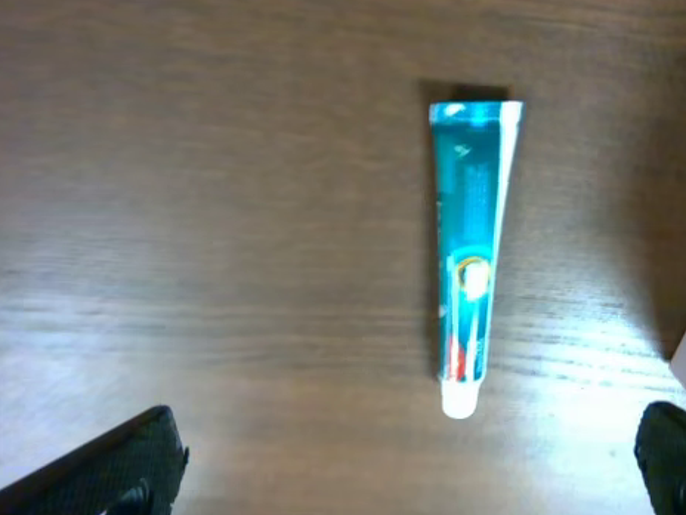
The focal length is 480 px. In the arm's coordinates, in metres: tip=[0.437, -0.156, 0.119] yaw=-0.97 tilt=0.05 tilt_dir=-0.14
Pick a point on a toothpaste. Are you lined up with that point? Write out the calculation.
Toothpaste: pixel (469, 246)
Spot straight below the gripper: (404, 219)
Error right in the image: about 0.027 m
Error up in the image: about -0.005 m
Image right, in the arm's axes = (cos(yaw), sin(yaw)) = (cos(-0.97), sin(-0.97)) = (0.565, -0.825)
Image up, in the arm's axes = (-sin(yaw), cos(yaw)) = (0.825, 0.565)
Move = error right * image right + error up * image up = 0.027 * (0.565, -0.825) + (-0.005) * (0.825, 0.565) = (0.011, -0.025) m
Target = tip + move = (0.437, -0.156) + (0.011, -0.025) = (0.448, -0.181) m
Length of the move = sqrt(0.011^2 + (-0.025)^2) = 0.027 m
Lined up (within 0.02 m)? 0.027 >= 0.02, so no
